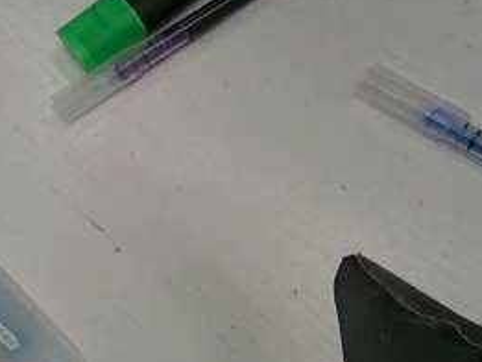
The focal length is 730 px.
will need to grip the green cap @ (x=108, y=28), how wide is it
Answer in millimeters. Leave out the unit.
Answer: 33
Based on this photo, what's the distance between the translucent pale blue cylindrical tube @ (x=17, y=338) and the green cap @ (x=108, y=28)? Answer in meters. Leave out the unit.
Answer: 0.135
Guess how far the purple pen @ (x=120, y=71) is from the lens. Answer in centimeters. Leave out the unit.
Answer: 31.2
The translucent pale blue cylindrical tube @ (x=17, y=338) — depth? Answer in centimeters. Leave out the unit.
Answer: 29.0
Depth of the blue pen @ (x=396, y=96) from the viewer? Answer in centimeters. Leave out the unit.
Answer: 29.0
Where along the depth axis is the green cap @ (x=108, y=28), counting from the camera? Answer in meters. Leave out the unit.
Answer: 0.311
